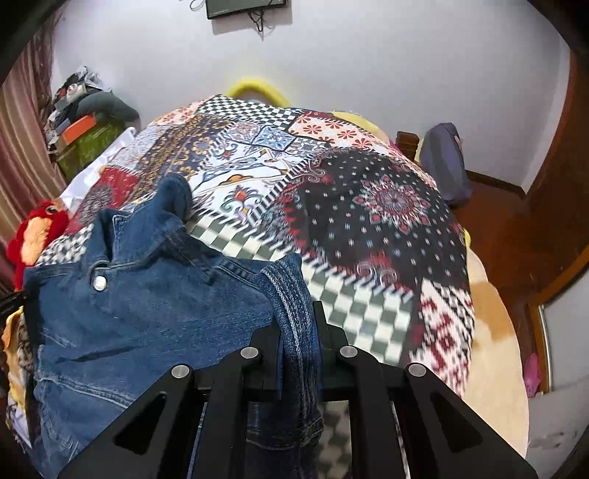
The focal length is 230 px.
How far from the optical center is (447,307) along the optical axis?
0.183 meters

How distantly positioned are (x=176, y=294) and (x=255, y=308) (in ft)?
0.232

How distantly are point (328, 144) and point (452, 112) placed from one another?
1157 millimetres

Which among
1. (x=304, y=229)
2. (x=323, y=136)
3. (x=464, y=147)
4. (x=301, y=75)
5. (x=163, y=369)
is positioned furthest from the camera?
(x=464, y=147)

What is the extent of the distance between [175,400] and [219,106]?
583 millimetres

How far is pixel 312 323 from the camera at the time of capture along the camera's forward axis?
93 mm

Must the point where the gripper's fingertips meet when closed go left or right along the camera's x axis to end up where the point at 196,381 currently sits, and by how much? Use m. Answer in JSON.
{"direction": "left", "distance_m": 0.036}

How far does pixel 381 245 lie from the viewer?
234 millimetres

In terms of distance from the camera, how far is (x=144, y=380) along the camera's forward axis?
129 mm

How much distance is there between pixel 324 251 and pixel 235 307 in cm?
11.5

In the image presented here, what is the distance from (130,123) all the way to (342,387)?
187.5cm

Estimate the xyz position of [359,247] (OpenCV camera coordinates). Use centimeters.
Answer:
(6.7, -0.1, 23.5)

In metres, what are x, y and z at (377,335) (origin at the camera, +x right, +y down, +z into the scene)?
(0.070, 0.076, 0.179)

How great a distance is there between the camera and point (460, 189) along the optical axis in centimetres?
95.3

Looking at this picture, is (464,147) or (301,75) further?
(464,147)

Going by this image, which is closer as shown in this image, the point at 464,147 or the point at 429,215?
the point at 429,215

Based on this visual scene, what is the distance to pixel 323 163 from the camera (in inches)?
12.71

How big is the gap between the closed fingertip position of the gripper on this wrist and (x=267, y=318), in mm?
27

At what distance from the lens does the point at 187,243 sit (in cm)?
16.7

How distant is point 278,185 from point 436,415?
0.877 feet

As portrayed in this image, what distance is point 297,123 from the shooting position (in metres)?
0.442

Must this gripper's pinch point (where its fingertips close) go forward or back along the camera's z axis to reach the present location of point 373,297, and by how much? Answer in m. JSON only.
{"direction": "forward", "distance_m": 0.073}

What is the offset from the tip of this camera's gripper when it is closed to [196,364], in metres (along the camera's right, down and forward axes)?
(-0.073, 0.047, 0.005)

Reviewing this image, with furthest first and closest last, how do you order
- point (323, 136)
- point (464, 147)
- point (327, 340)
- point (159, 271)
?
point (464, 147) → point (323, 136) → point (159, 271) → point (327, 340)

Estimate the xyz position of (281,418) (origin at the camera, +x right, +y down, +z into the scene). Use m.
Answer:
(-0.007, 0.074, 0.078)

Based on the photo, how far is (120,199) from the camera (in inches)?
14.43

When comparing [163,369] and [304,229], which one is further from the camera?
[304,229]
